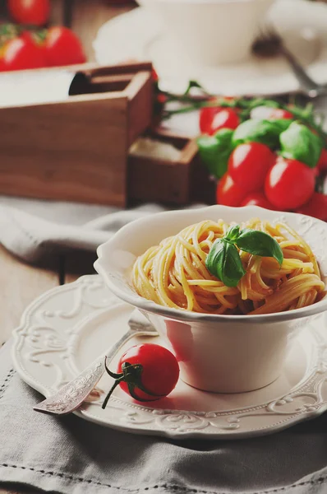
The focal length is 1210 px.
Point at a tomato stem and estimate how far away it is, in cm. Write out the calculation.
Location: (131, 381)
Opposite edges: (105, 369), (165, 395)
Size in the image = sqrt((165 - 105)^2 + (395 - 369)^2) = 65 px
Real size ≈ 3.7 cm
Depth = focal length * real size / size in the image = 1210 * 3.7 / 65 = 68.9 cm
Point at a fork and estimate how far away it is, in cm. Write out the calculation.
Location: (93, 372)
Opposite edges: (50, 413), (147, 321)
Size in the image = sqrt((147 - 50)^2 + (413 - 321)^2) = 134 px
Real size ≈ 7.7 cm
Depth = focal length * real size / size in the image = 1210 * 7.7 / 134 = 69.5 cm
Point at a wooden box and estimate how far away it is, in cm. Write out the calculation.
Location: (170, 175)
Opposite edges: (127, 173), (214, 181)
Size in the image = sqrt((214 - 127)^2 + (181 - 173)^2) = 87 px
Real size ≈ 7.3 cm
Depth = focal length * real size / size in the image = 1210 * 7.3 / 87 = 101.5 cm
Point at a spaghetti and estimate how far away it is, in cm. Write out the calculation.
Location: (209, 292)
Opposite edges: (133, 271), (320, 277)
Size in the image = sqrt((320 - 133)^2 + (277 - 271)^2) = 187 px
Real size ≈ 11.1 cm
Depth = focal length * real size / size in the image = 1210 * 11.1 / 187 = 71.8 cm
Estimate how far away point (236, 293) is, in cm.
70.7
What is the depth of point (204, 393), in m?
0.716
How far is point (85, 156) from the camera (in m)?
0.993
